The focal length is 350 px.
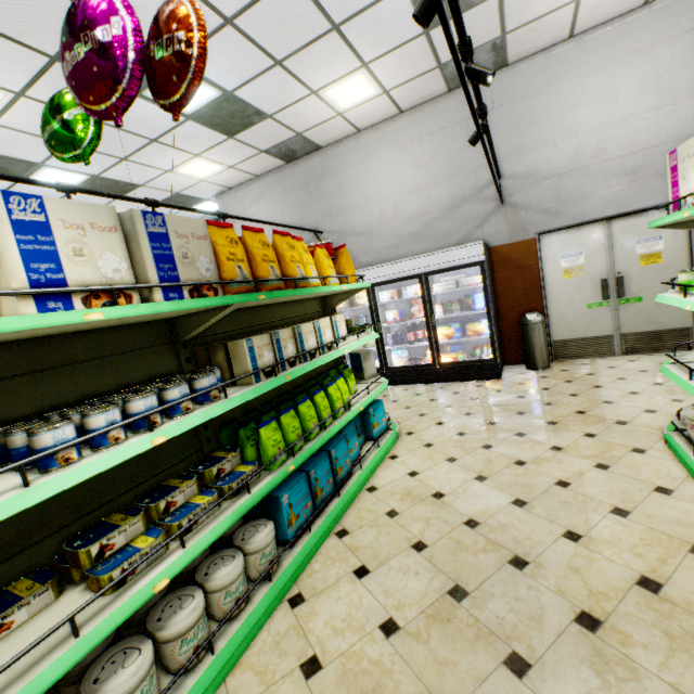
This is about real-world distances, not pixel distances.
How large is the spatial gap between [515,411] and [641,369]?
7.51 ft

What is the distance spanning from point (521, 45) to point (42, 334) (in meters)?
6.98

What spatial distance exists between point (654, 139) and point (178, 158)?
7.88m

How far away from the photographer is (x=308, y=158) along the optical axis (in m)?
7.53

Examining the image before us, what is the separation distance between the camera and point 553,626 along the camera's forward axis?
1726 millimetres

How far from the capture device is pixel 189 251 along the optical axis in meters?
1.92

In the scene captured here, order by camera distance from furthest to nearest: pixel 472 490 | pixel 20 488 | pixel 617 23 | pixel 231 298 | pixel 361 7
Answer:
pixel 617 23 → pixel 361 7 → pixel 472 490 → pixel 231 298 → pixel 20 488

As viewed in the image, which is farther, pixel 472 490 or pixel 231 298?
pixel 472 490

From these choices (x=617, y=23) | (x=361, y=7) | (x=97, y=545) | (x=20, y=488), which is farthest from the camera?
(x=617, y=23)

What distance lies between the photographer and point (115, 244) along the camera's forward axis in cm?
158

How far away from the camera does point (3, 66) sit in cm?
384

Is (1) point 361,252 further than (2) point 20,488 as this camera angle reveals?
Yes

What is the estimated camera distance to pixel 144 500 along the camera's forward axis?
6.07ft

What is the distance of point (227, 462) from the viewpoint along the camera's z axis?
2.21 m

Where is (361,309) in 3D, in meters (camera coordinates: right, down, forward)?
(0.31, -0.80, 7.42)

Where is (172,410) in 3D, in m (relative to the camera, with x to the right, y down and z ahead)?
(-0.89, 0.32, 1.77)

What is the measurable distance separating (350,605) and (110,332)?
7.05ft

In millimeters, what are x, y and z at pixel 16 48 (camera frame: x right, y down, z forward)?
(-3474, -3143, 3650)

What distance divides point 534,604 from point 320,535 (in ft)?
4.61

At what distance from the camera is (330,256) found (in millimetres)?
4211

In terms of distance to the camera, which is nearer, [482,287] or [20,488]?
[20,488]

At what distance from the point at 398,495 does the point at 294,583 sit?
1.15m

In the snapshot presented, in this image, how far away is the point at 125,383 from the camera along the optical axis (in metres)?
2.07
